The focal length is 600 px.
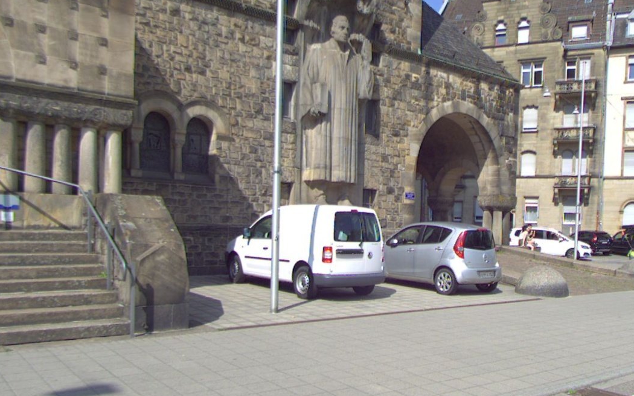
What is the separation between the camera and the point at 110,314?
8251 millimetres

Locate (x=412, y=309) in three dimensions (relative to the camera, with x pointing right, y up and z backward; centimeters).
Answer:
(175, -196, -1071)

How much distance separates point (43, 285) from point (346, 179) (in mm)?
10170

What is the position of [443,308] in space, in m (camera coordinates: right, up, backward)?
(2.35, -1.97, -10.84)

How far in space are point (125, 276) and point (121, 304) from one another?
0.79 metres

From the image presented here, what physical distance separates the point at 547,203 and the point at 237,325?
43191 mm

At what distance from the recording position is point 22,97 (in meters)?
9.83

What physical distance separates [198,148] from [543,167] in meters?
38.3

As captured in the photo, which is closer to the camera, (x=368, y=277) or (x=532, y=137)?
(x=368, y=277)

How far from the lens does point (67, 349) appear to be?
700 centimetres

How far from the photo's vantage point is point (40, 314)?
25.5 feet

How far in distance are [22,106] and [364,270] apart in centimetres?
641

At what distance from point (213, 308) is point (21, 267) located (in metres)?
2.92

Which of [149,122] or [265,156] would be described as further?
[265,156]

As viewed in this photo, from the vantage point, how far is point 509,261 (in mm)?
19556

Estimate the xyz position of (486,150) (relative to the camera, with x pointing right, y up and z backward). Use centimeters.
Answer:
(645, 172, -2245)

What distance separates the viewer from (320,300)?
1131 centimetres

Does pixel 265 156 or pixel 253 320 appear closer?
pixel 253 320

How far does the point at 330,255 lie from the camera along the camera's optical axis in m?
11.4

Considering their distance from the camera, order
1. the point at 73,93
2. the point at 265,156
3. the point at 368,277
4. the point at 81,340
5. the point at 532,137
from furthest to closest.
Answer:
the point at 532,137, the point at 265,156, the point at 368,277, the point at 73,93, the point at 81,340

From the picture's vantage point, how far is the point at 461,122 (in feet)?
72.8

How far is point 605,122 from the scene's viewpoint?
45.3m

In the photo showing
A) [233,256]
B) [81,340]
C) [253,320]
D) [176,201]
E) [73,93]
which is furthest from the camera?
[176,201]
